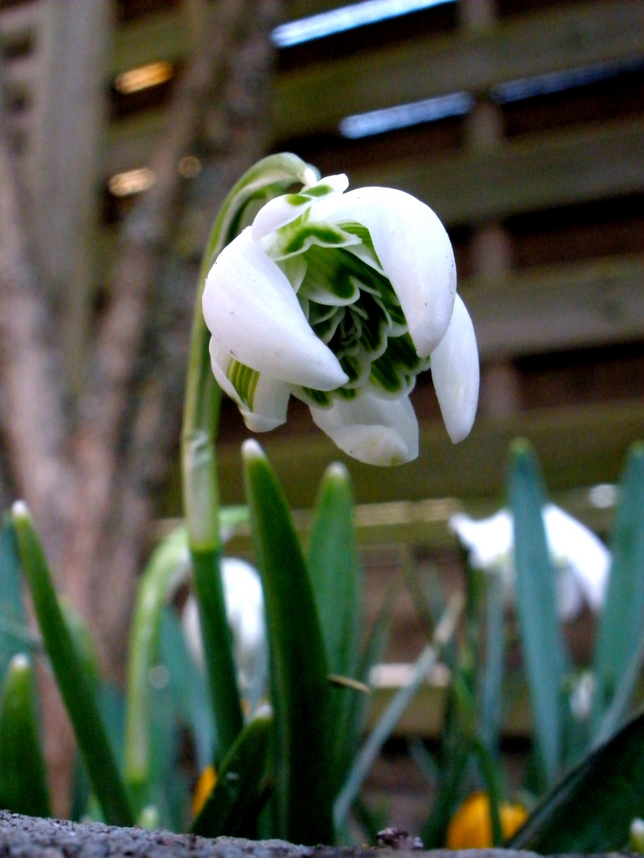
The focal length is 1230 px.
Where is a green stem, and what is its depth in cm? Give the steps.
Position in the image: (203, 441)
Edges: (220, 750), (258, 162)
Span in the image = √((258 - 220)² + (750 - 162)²) = 589 px
Physical span ≈ 6.8 cm
Distance = focal length · physical span / span in the image = 1230 · 6.8 / 589 = 14.2 cm
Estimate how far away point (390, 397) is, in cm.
13.0
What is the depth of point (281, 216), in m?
0.117
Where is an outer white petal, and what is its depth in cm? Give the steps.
Position in the image: (405, 255)
Edges: (366, 188), (447, 329)
Span in the image = √((447 - 366)² + (329 - 188)²) = 163 px
Physical span ≈ 1.5 cm
Distance = focal length · physical span / span in the image = 1230 · 1.5 / 163 = 11.3 cm
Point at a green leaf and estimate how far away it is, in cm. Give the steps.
Position in the image: (290, 663)
Edges: (256, 443), (314, 842)
Span in the image = √((314 - 256)² + (842 - 443)²) = 403 px
Physical span ≈ 4.3 cm
Distance = focal length · physical span / span in the image = 1230 · 4.3 / 403 = 13.1 cm
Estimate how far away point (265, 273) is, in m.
0.114
